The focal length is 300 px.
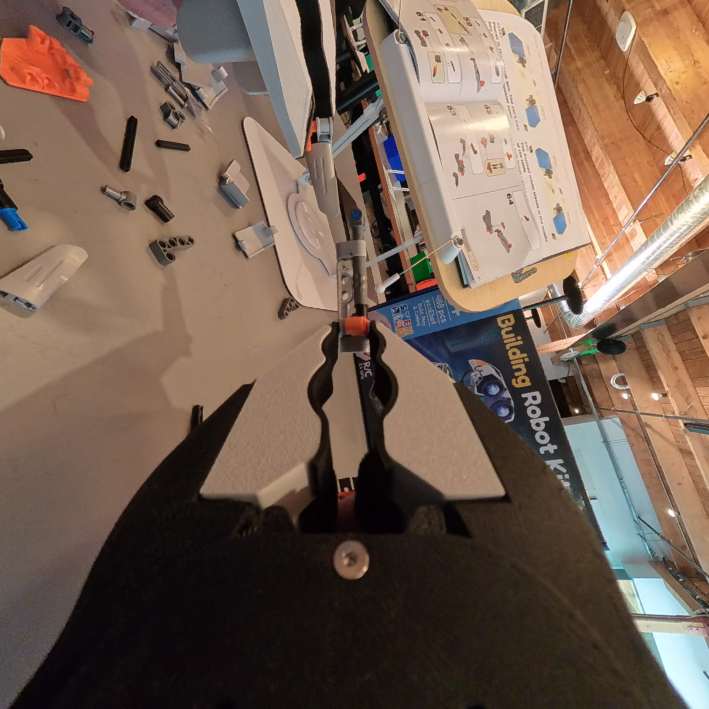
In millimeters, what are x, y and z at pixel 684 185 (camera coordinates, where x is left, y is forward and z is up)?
(-3683, 3317, 1880)

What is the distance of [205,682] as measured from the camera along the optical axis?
38 mm

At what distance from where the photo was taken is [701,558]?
4316 mm

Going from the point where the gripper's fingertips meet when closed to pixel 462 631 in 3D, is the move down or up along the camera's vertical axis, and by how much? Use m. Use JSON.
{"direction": "down", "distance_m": 0.054}

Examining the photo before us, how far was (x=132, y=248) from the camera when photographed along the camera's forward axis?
179 millimetres

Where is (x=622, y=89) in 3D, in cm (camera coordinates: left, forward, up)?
(-339.9, 377.4, 336.6)

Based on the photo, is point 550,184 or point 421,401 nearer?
point 421,401

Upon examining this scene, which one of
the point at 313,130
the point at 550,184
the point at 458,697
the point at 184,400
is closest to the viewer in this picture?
the point at 458,697

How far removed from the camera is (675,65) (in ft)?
8.95

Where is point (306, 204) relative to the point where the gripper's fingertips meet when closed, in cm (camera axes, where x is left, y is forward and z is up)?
(6.4, 24.2, 18.4)

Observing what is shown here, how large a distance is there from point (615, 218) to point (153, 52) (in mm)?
6343

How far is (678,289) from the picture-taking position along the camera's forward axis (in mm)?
2945

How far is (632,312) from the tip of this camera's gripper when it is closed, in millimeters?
5129

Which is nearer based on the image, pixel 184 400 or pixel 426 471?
pixel 426 471

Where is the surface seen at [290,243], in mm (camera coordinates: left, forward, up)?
(75, 348, 129)

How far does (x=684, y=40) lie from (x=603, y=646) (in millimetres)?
4948

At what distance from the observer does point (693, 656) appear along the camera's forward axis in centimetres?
430.0

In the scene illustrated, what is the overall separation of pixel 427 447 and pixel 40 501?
15.3 cm

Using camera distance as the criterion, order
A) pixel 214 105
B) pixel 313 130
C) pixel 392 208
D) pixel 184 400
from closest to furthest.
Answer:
pixel 313 130 < pixel 184 400 < pixel 214 105 < pixel 392 208

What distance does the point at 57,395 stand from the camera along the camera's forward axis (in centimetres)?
13.1

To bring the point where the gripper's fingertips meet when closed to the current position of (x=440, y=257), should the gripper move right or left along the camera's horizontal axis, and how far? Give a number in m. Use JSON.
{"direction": "right", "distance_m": 0.089}

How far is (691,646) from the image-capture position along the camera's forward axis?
4329 mm

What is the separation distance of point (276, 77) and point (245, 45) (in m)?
0.02

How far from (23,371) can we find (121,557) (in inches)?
4.83

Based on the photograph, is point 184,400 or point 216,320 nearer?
point 184,400

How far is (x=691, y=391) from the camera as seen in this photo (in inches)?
156.45

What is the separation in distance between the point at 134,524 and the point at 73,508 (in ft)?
0.35
